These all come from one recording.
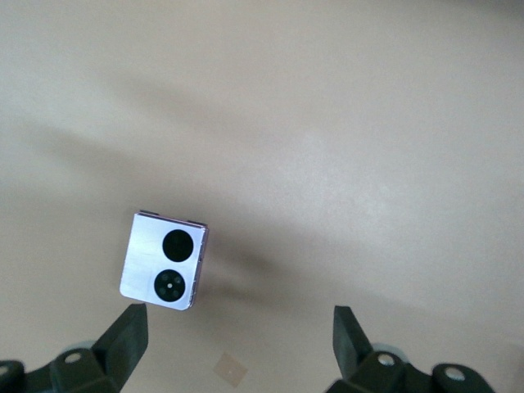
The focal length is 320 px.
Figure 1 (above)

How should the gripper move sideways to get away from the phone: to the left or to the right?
Right
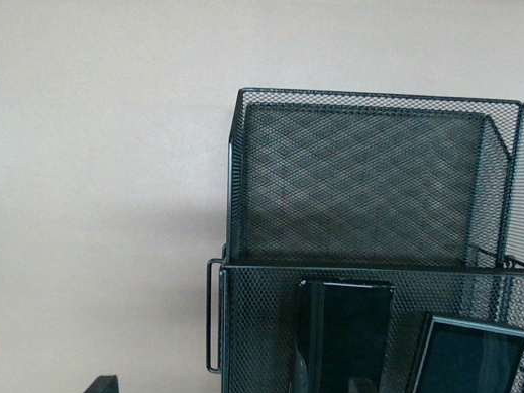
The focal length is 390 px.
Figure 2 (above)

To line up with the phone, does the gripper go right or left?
Right
